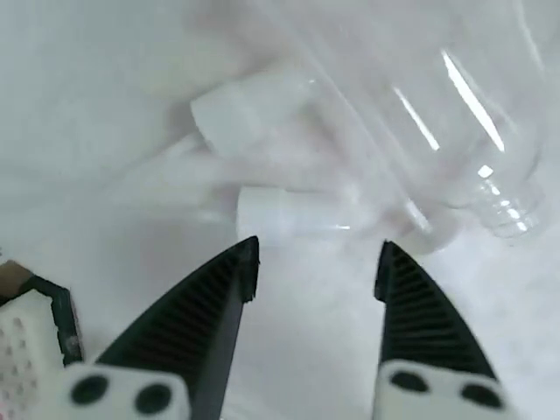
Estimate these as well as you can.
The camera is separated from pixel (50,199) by 174 millimetres.
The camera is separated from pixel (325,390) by 188 millimetres.
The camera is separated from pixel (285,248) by 171 millimetres.
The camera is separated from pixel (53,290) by 180 millimetres.
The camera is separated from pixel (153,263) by 177 millimetres.
